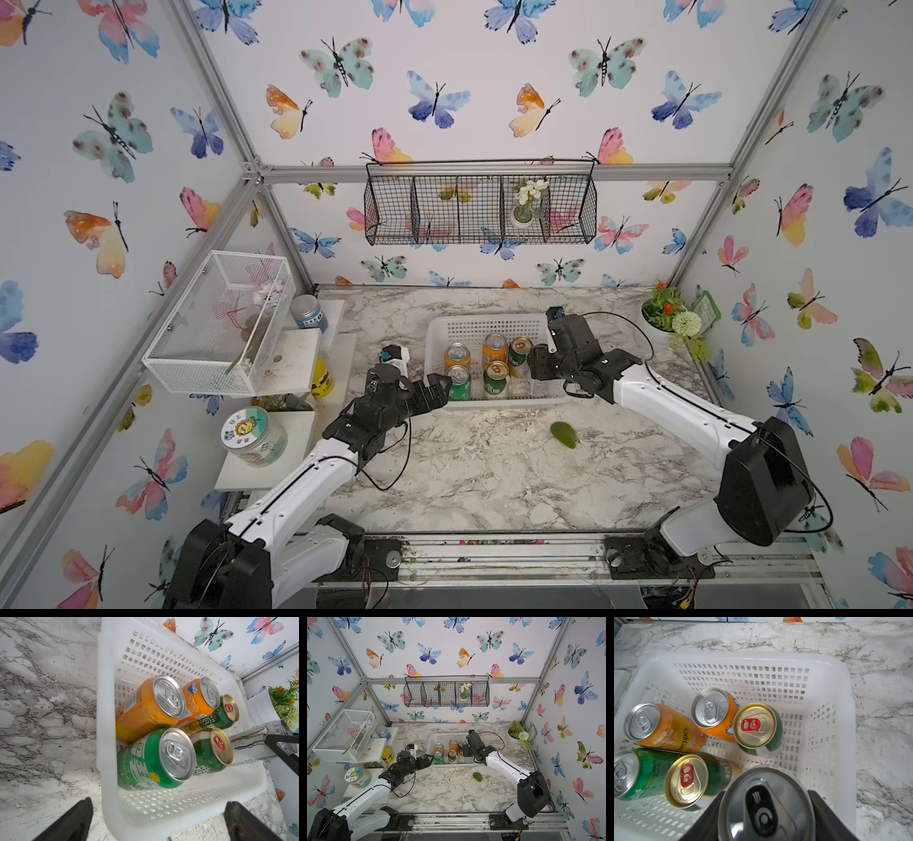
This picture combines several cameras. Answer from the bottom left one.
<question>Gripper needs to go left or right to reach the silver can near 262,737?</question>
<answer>right</answer>
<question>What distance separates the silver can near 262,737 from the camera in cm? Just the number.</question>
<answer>22.5</answer>
